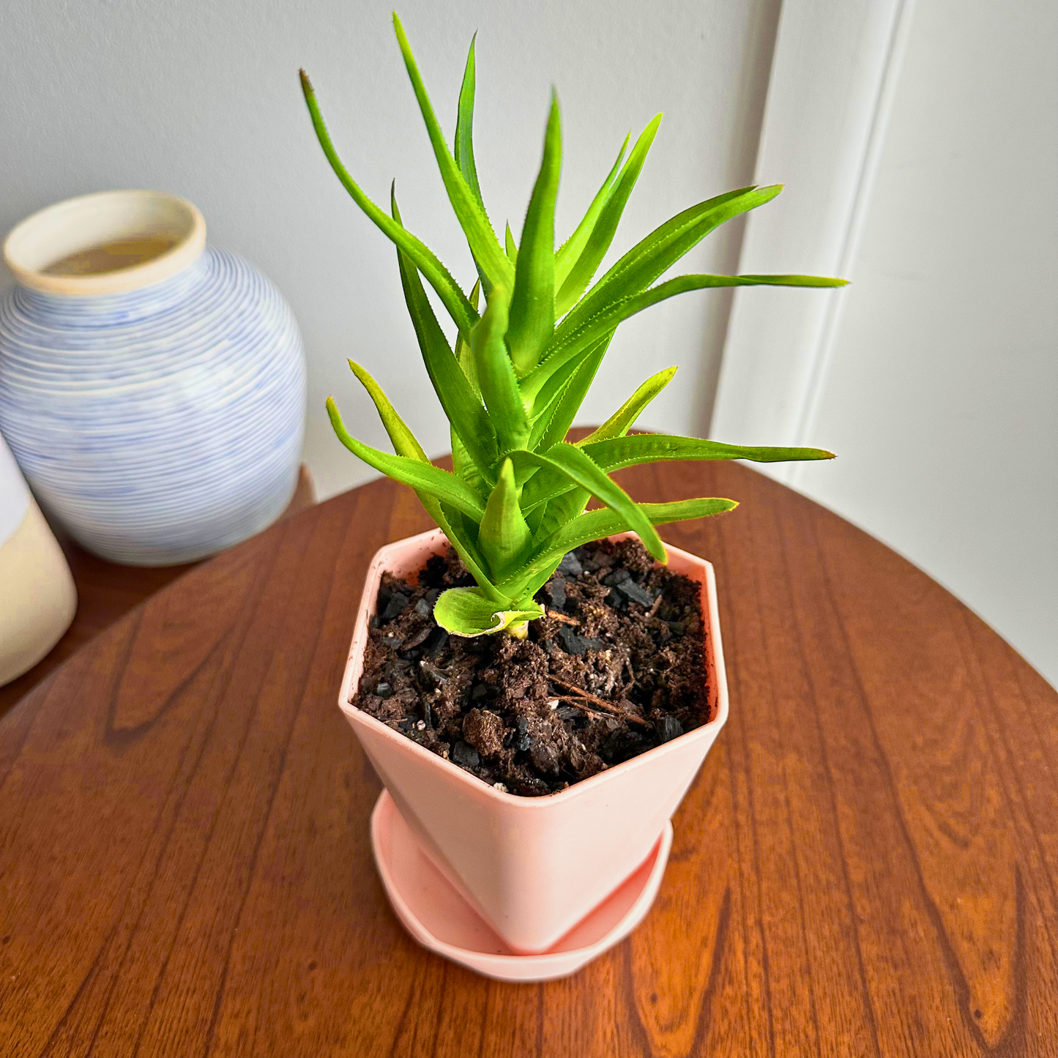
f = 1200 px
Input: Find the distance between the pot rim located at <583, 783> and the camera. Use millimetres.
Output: 361 millimetres
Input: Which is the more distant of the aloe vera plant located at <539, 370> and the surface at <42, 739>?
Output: the surface at <42, 739>
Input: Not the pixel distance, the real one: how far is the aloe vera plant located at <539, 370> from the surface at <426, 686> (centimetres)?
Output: 11.6 centimetres
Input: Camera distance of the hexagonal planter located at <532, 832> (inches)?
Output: 14.5 inches
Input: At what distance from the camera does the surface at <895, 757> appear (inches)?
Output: 19.7 inches
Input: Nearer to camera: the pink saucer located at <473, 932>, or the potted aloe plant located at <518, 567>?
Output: the potted aloe plant
